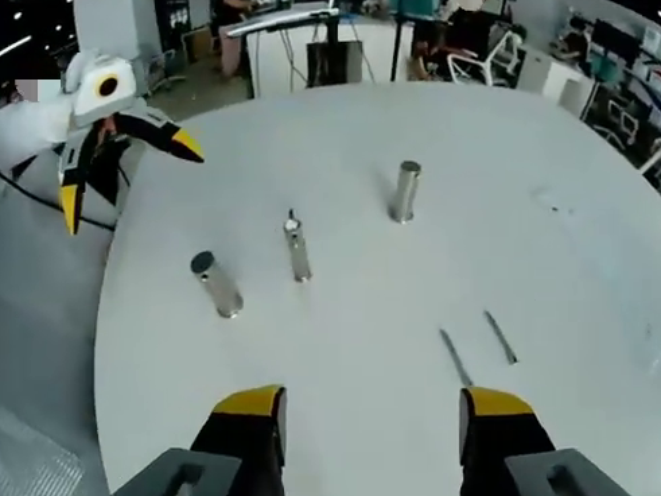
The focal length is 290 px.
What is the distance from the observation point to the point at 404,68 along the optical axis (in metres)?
1.819

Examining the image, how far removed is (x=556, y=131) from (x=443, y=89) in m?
0.305

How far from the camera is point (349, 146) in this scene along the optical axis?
1.288 ft

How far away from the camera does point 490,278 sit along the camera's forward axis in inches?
9.57

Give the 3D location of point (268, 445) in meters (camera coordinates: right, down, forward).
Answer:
(-0.019, 0.056, 0.067)

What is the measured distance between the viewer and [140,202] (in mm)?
343

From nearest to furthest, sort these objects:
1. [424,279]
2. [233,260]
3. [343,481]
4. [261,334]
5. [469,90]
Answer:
[343,481]
[261,334]
[424,279]
[233,260]
[469,90]

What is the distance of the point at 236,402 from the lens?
0.088 meters

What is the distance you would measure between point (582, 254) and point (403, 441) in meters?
0.313

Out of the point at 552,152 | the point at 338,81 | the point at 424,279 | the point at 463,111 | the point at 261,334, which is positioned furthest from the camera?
the point at 338,81

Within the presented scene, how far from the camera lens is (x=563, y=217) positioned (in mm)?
297

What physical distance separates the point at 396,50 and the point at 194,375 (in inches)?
79.04

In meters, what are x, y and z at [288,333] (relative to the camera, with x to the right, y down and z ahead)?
(-0.034, 0.068, 0.220)

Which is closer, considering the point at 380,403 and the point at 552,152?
the point at 380,403

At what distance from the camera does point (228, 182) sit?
0.350m

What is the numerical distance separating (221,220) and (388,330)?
0.214 metres

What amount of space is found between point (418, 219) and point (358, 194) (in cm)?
7.3

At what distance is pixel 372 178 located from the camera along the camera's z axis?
341 millimetres

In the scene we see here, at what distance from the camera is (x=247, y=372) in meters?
0.199

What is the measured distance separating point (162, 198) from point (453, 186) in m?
0.388

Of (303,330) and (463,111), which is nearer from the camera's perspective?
(303,330)

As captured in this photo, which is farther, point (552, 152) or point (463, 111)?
point (463, 111)

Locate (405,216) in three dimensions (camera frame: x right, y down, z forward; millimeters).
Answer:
(77, -33, 285)
